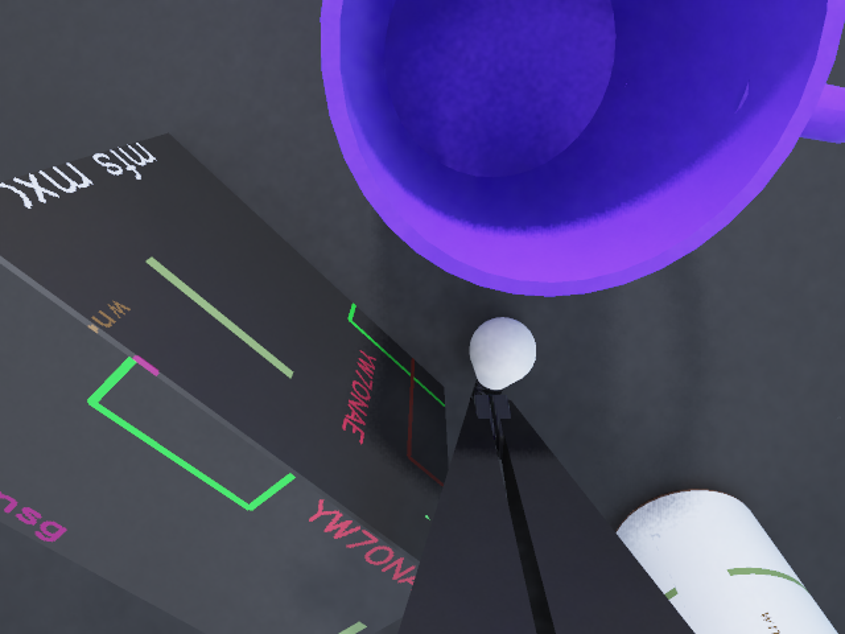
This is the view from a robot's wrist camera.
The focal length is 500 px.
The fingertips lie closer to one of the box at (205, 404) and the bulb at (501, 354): the bulb.
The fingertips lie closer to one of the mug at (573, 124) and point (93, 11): the mug at (573, 124).
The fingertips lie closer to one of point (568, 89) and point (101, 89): point (568, 89).
